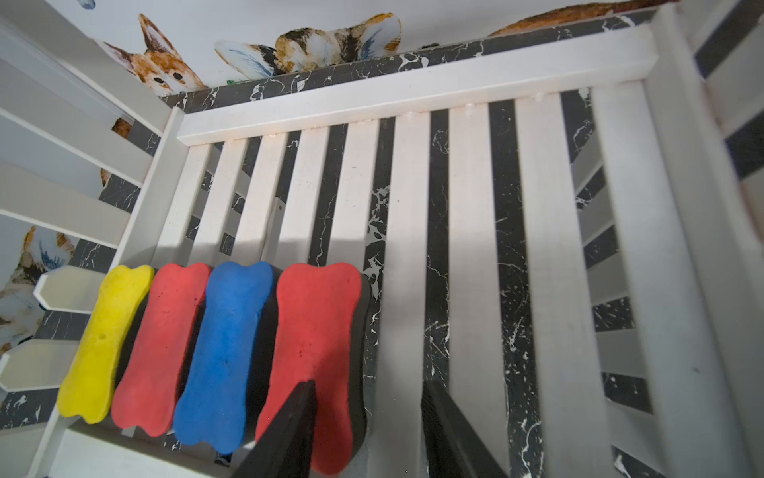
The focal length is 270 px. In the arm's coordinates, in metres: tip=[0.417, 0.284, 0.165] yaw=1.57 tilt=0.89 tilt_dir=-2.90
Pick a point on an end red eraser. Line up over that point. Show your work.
End red eraser: pixel (318, 331)
Where the gripper would land: (383, 390)
Gap right in the image: about -0.019 m
Gap up in the image: about 0.020 m
Image right, in the arm's axes = (cos(yaw), sin(yaw)) = (cos(1.57), sin(1.57)) = (0.001, 1.000)
Image up, in the arm's axes = (-sin(yaw), cos(yaw)) = (-1.000, 0.001)
Move = gap right * image right + gap up * image up = -0.019 * (0.001, 1.000) + 0.020 * (-1.000, 0.001) = (-0.020, -0.019) m
Target = tip + move = (0.417, 0.284) + (-0.020, -0.019) = (0.397, 0.265) m
Distance to move = sqrt((-0.020)^2 + (-0.019)^2) = 0.028 m
Lined up already (within 0.02 m)? 0.028 >= 0.02, so no
